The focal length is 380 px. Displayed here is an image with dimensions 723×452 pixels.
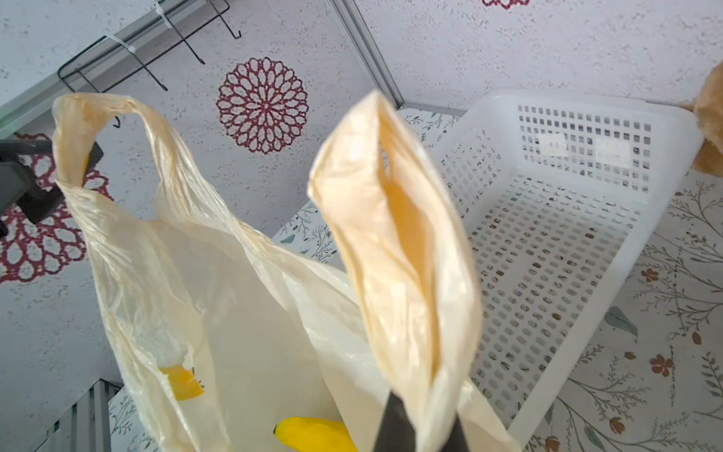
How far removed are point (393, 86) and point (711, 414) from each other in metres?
0.745

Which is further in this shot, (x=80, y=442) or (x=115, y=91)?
(x=80, y=442)

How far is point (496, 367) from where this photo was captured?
381 millimetres

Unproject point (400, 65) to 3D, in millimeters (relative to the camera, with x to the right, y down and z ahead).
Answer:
(85, -318, 771)

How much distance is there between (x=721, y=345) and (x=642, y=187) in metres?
0.162

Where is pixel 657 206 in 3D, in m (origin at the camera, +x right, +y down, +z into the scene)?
(0.233, -0.014, 0.269)

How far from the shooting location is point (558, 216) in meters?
0.443

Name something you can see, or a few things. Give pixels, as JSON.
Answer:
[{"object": "banana", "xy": [319, 450]}]

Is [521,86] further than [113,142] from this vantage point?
No

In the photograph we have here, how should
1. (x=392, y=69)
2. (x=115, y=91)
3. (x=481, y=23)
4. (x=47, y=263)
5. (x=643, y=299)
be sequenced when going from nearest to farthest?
(x=643, y=299)
(x=481, y=23)
(x=115, y=91)
(x=47, y=263)
(x=392, y=69)

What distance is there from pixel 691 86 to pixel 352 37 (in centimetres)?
61.5

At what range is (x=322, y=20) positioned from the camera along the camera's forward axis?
75.1cm

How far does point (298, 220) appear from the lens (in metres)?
0.751

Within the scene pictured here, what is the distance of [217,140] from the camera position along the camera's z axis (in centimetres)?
73.3

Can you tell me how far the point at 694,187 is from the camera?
14.30 inches

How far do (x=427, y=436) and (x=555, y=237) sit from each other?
1.362 feet

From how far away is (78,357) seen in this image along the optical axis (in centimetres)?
74.0

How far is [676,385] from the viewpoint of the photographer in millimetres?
289
